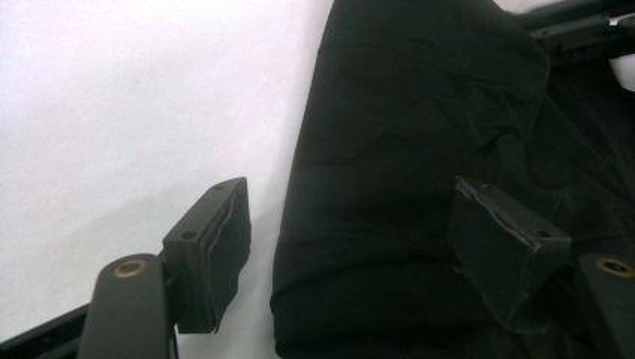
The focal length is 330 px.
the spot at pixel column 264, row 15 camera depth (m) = 0.177
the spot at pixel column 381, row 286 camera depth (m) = 0.109
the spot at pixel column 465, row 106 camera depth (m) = 0.178
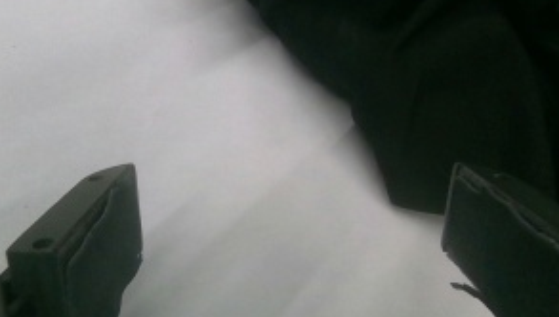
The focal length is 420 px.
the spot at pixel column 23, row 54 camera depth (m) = 0.139
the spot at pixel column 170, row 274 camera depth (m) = 0.116
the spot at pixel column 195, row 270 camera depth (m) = 0.118
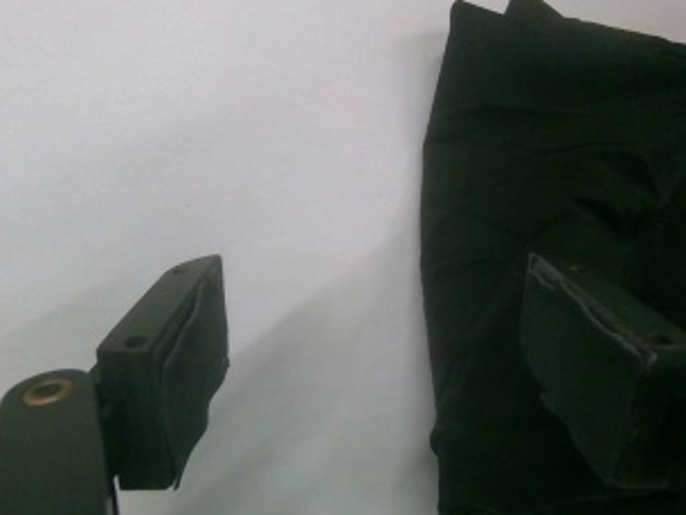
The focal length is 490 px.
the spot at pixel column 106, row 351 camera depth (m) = 0.066
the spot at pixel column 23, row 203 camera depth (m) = 0.143
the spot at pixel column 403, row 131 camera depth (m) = 0.186
